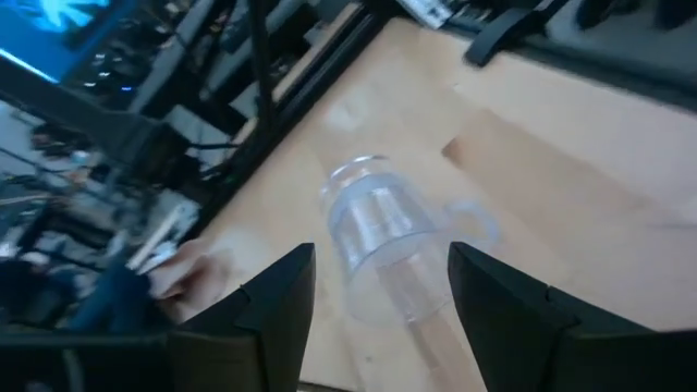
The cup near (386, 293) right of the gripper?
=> yep
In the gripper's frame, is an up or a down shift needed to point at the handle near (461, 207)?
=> It's down in the gripper's frame.
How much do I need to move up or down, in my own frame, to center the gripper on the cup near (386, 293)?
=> Nudge it 89 millimeters down.
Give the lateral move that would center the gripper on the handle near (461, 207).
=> 64 millimeters to the right, more or less.
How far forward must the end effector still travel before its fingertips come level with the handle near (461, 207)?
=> Looks like 126 millimeters.
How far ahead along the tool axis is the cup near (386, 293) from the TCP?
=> Roughly 110 millimeters.
